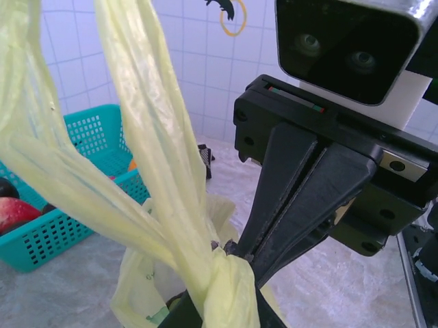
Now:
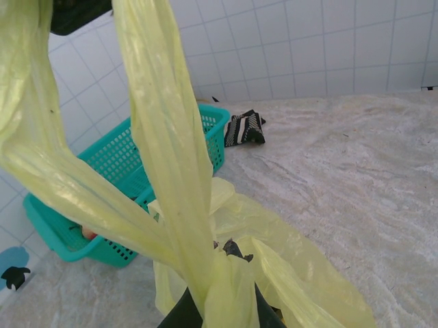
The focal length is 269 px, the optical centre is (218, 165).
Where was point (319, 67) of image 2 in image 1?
hidden
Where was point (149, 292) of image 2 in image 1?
[54, 306]
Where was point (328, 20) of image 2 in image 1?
hidden
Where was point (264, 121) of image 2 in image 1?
[213, 159]
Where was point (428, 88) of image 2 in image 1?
hidden
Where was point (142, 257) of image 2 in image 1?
[57, 264]
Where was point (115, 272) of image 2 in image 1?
[14, 276]
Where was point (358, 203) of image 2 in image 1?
hidden
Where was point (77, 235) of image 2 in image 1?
out of view
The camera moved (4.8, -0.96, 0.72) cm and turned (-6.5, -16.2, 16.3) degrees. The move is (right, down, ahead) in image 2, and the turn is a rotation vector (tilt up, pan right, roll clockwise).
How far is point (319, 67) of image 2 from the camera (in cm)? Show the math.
Match in image 1: hidden, so can't triangulate
Estimated depth ~ 65.4 cm
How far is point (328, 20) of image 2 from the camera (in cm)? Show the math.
Match in image 1: hidden, so can't triangulate
Estimated depth ~ 57.6 cm
